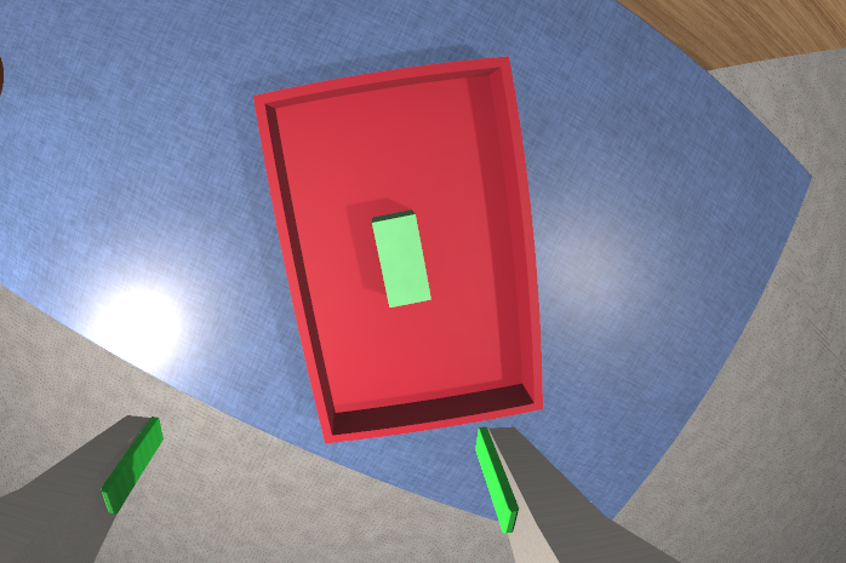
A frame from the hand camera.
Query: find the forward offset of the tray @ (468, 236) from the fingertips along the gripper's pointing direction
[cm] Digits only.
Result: 32
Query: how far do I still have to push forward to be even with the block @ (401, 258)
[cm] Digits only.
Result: 28
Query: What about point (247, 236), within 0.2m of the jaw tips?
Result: nope
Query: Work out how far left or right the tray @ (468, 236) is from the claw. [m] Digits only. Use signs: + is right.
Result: 0.10
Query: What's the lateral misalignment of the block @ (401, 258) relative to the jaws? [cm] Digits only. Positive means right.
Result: 4
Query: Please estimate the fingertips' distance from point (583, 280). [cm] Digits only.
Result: 39
